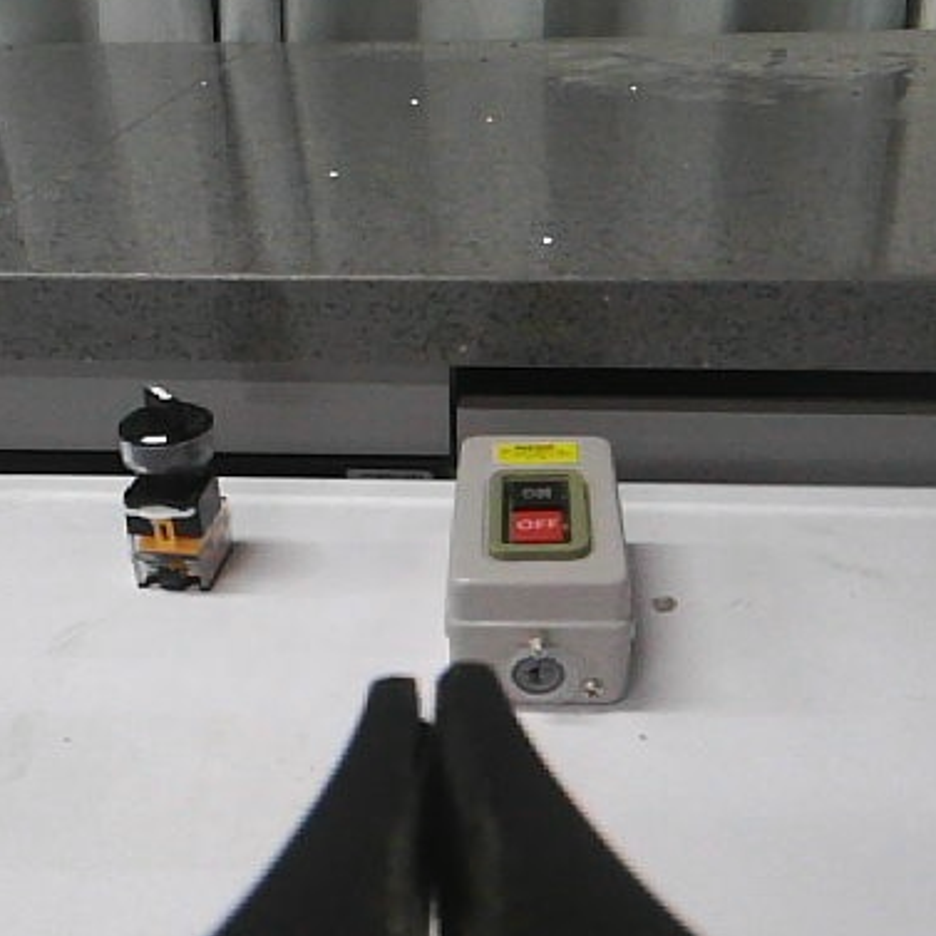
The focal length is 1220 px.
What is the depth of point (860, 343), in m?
0.48
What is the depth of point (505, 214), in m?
0.57
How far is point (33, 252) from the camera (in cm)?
53.2
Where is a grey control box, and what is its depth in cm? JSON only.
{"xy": [537, 582], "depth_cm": 37.5}
